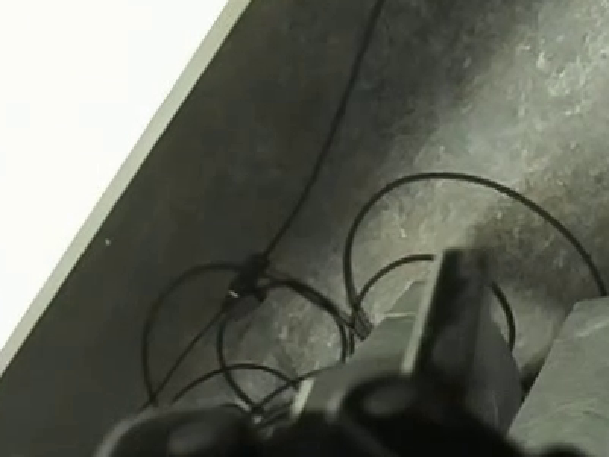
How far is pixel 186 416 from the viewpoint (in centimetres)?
11.6

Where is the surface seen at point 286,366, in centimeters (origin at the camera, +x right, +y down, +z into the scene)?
(-2.1, 19.6, 166.3)

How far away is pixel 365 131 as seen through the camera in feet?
4.811

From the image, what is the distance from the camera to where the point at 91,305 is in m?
1.813

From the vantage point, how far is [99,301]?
180.1 centimetres

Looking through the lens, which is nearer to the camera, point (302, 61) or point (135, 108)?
point (135, 108)

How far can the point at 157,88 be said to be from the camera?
0.530 m

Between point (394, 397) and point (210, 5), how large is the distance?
1.325ft

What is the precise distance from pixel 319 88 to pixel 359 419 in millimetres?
1379

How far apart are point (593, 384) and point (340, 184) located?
21.75 inches

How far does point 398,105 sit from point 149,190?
1.414 feet

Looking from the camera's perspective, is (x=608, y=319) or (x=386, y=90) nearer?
(x=608, y=319)

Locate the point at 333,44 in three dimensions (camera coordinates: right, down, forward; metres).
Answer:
(0.036, -0.236, 1.448)

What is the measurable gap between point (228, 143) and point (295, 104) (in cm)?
12.7

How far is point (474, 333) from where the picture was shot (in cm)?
13.2

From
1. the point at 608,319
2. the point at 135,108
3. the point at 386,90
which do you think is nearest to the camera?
the point at 135,108

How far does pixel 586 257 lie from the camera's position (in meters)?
1.372

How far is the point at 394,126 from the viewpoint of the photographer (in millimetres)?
1443

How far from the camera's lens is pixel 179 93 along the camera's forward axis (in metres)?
0.546

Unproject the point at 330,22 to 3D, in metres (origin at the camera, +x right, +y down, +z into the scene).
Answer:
(0.032, -0.263, 1.438)

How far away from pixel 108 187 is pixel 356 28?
89.6 cm

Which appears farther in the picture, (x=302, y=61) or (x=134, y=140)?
(x=302, y=61)

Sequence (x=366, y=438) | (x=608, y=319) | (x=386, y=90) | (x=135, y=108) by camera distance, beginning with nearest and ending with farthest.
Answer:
(x=366, y=438) < (x=135, y=108) < (x=608, y=319) < (x=386, y=90)
